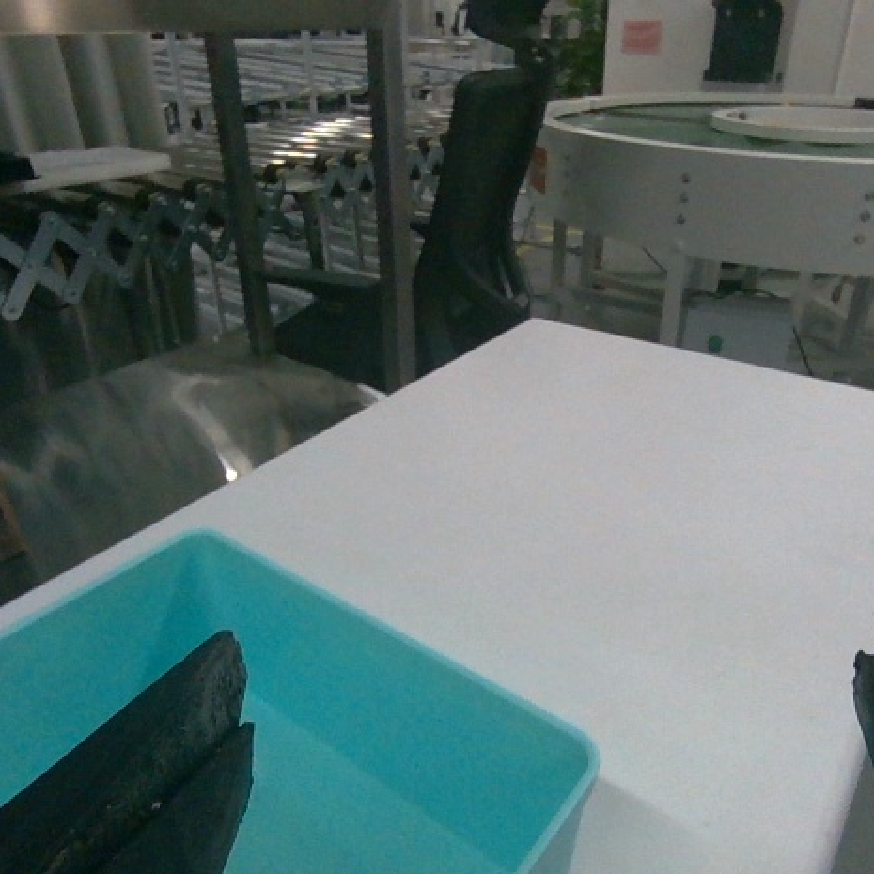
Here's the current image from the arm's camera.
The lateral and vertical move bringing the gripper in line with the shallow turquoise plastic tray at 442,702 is 0.030 m left and 0.165 m down.
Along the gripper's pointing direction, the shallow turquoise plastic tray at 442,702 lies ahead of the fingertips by 0.141 m.
